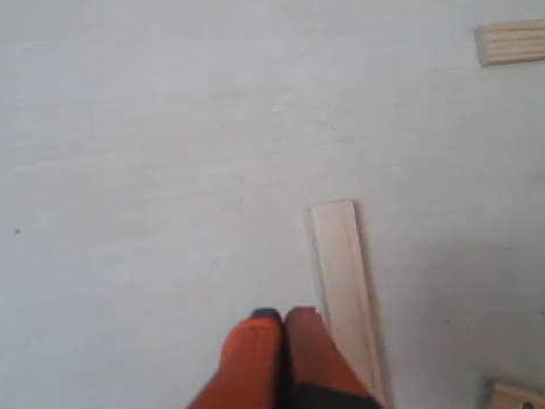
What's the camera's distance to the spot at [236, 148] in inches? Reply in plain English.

That's 9.4 inches.

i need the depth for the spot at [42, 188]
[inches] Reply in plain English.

That's 8.6 inches.

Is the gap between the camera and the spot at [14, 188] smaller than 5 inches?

Nope.

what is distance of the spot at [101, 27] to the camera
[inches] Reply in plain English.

The camera is 9.1 inches from the spot at [101, 27].

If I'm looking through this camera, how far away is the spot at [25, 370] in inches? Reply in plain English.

It's roughly 8.3 inches from the lens.

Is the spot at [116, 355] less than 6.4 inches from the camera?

Nope.

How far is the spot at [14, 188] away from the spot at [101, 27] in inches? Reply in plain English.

It comes to 2.9 inches.

